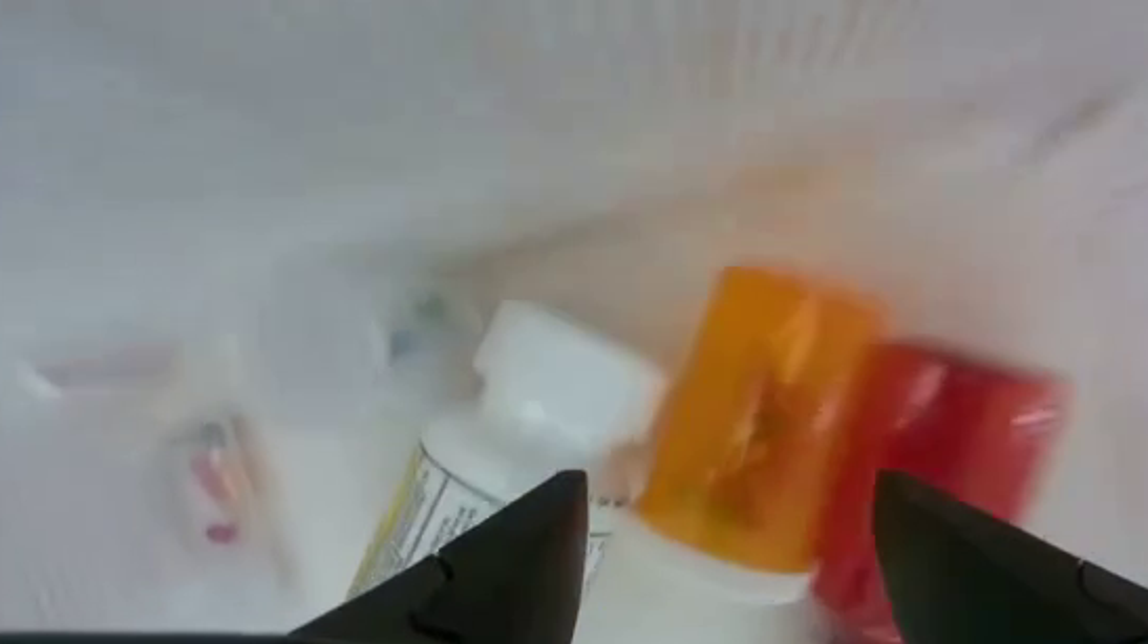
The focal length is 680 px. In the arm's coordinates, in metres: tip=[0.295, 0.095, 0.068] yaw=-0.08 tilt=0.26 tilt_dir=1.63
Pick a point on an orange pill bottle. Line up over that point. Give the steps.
Orange pill bottle: at (756, 418)
Going straight down, the gripper lands at: (698, 443)
Offset right in the image ≈ 0.014 m
Offset up in the image ≈ 0.006 m
Image right, in the arm's axes = (cos(yaw), sin(yaw)) = (cos(-0.08), sin(-0.08)) = (0.997, -0.080)
Image up, in the arm's axes = (-sin(yaw), cos(yaw)) = (0.080, 0.997)
Move = offset right × image right + offset up × image up = 0.014 × (0.997, -0.080) + 0.006 × (0.080, 0.997) = (0.014, 0.005) m
New position = tip + move = (0.295, 0.095) + (0.014, 0.005) = (0.309, 0.100) m
Length of the move = √(0.014² + 0.005²) = 0.015 m
Lined up already (within 0.02 m)? 0.015 < 0.02, so yes
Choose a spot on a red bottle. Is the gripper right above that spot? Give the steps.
Red bottle: at (939, 424)
Going straight down, the gripper lands at: (698, 443)
Offset right in the image ≈ 0.055 m
Offset up in the image ≈ 0.005 m
Image right, in the arm's axes = (cos(yaw), sin(yaw)) = (cos(-0.08), sin(-0.08)) = (0.997, -0.080)
Image up, in the arm's axes = (-sin(yaw), cos(yaw)) = (0.080, 0.997)
Move = offset right × image right + offset up × image up = 0.055 × (0.997, -0.080) + 0.005 × (0.080, 0.997) = (0.055, 0.001) m
New position = tip + move = (0.295, 0.095) + (0.055, 0.001) = (0.350, 0.096) m
Length of the move = √(0.055² + 0.001²) = 0.055 m
Lined up (within 0.02 m)? 0.055 ≥ 0.02, so no
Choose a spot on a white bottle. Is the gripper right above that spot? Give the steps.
White bottle: at (511, 433)
Going straight down, the gripper lands at: (698, 443)
Offset right in the image ≈ -0.043 m
Offset up in the image ≈ 0.005 m
Image right, in the arm's axes = (cos(yaw), sin(yaw)) = (cos(-0.08), sin(-0.08)) = (0.997, -0.080)
Image up, in the arm's axes = (-sin(yaw), cos(yaw)) = (0.080, 0.997)
Move = offset right × image right + offset up × image up = -0.043 × (0.997, -0.080) + 0.005 × (0.080, 0.997) = (-0.042, 0.008) m
New position = tip + move = (0.295, 0.095) + (-0.042, 0.008) = (0.253, 0.103) m
Length of the move = √((-0.042)² + 0.008²) = 0.043 m
Lined up (within 0.02 m)? 0.043 ≥ 0.02, so no
